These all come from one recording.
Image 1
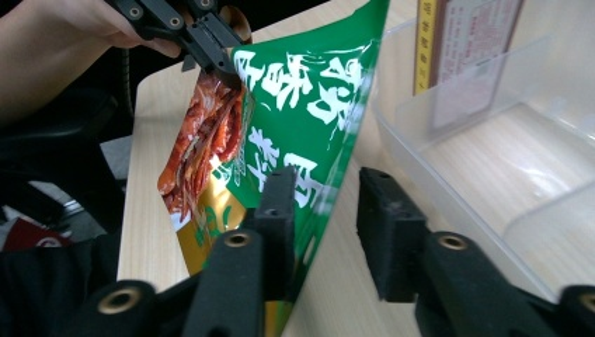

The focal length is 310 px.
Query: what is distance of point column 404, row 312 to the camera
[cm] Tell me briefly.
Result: Approximately 18.6 centimeters.
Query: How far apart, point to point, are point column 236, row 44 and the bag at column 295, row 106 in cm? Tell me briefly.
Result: ~7.4 centimeters
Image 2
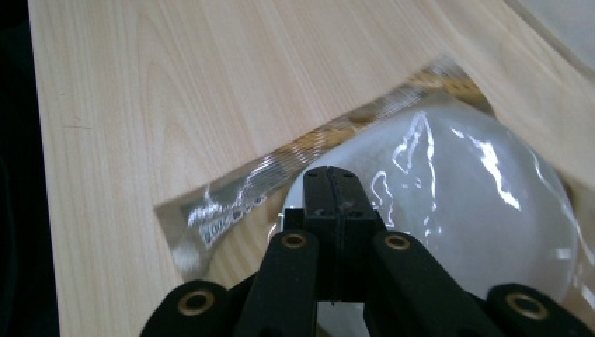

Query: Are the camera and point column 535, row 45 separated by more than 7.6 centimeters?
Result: Yes.
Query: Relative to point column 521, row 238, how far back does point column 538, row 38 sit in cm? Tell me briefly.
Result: Depth difference is 5.5 centimeters.
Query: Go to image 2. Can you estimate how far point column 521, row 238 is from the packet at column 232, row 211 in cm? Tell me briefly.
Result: It's about 11.2 centimeters.
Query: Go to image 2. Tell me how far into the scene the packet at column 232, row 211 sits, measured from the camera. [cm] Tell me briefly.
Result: It's roughly 14.1 centimeters from the lens.
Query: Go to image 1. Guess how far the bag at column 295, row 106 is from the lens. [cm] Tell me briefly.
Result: It's roughly 12.9 centimeters from the lens.
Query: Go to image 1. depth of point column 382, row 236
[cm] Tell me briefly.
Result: It's 7.9 centimeters away.
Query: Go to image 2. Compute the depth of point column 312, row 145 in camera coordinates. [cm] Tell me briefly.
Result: About 14.8 centimeters from the camera.
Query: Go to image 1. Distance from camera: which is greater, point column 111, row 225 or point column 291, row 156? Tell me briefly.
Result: The farther one is point column 111, row 225.
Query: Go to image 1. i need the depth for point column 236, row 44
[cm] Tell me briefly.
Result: It's 17.7 centimeters away.
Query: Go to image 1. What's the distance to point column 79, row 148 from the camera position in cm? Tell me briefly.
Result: It's 39.7 centimeters away.
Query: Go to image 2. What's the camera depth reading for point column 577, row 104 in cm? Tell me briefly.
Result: Somewhere near 14.2 centimeters.
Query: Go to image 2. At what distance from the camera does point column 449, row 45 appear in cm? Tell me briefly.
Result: The depth is 16.0 centimeters.
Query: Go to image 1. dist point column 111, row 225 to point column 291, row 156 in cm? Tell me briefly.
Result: I'd say 48.7 centimeters.
